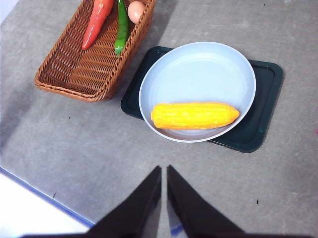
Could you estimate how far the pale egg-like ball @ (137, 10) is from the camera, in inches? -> 18.7 inches.
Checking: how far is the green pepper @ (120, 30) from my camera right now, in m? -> 0.485 metres.
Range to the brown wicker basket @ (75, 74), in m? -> 0.517 metres.
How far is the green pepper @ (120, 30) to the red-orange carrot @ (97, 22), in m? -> 0.072 metres.
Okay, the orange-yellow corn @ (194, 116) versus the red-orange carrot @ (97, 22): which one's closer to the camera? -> The orange-yellow corn.
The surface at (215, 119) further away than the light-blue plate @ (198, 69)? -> No.
